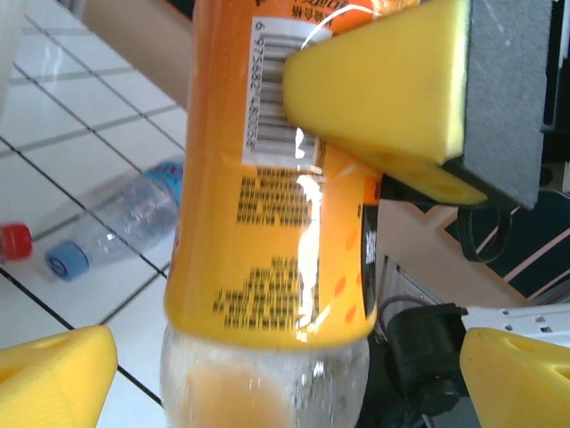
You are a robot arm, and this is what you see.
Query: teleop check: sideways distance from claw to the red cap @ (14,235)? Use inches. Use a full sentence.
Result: The left-right offset of the red cap @ (14,235) with respect to the end effector is 8.2 in left.
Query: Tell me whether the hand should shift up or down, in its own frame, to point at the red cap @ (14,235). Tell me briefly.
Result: Go down.
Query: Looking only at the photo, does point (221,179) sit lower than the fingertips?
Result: Nope.
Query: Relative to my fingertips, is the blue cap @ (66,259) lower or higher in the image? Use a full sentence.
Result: In the image, the blue cap @ (66,259) appears higher than the fingertips.
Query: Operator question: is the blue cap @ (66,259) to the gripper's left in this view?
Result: yep
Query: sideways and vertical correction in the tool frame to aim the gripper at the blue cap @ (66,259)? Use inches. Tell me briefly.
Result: You'd move 6.9 in left and 3.2 in down.
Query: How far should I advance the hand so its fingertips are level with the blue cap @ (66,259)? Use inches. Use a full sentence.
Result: The forward distance from the fingertips along the gripper's pointing direction to the blue cap @ (66,259) is 6.5 in.
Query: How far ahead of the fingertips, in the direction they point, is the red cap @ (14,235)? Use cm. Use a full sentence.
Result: Ignoring sideways offset, the red cap @ (14,235) is ahead of the fingertips along the approach axis by 16.3 cm.
